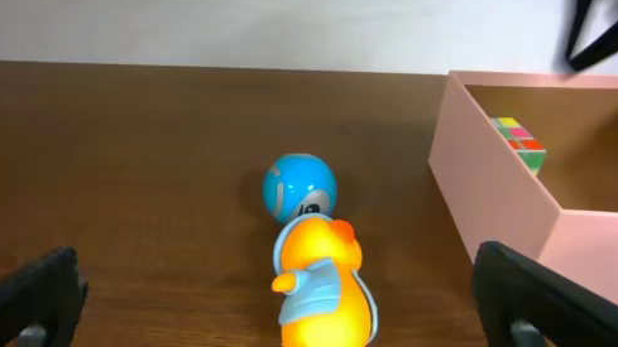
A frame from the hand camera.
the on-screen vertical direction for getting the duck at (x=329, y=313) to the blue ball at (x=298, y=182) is up
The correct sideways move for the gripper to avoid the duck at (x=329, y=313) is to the left.
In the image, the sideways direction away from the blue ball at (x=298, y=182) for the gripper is left.
